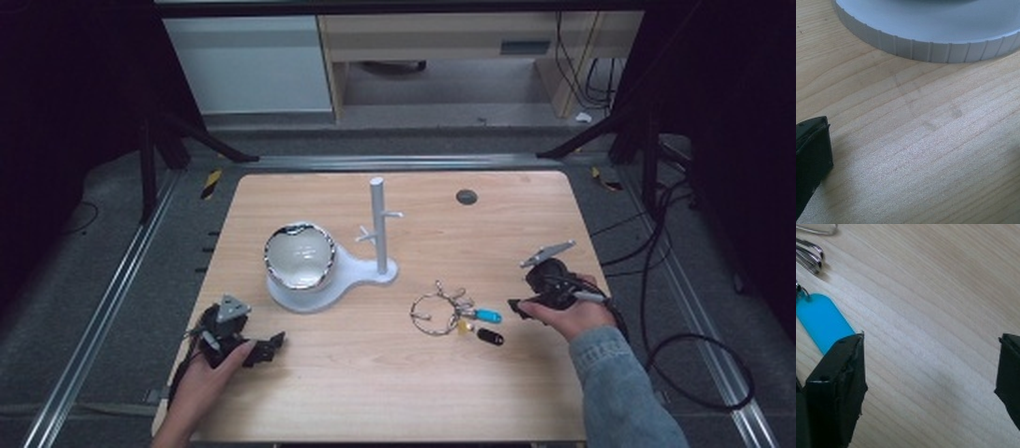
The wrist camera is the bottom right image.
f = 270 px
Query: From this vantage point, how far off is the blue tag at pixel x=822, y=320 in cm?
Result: Depth: 15.3 centimeters.
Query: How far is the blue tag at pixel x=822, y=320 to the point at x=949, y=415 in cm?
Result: They're about 9.1 centimeters apart.
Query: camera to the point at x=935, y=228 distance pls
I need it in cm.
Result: Depth: 17.5 centimeters.
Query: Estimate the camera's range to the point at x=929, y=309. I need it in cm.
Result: Roughly 16.2 centimeters from the viewpoint.
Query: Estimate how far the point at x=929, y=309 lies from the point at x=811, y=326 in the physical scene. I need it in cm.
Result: roughly 7.0 centimeters
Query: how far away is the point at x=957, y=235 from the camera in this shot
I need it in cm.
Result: 17.4 centimeters from the camera.
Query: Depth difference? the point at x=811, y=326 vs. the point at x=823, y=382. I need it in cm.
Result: Estimated 8.4 centimeters.
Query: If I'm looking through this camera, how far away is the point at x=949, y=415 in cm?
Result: Around 14.9 centimeters.
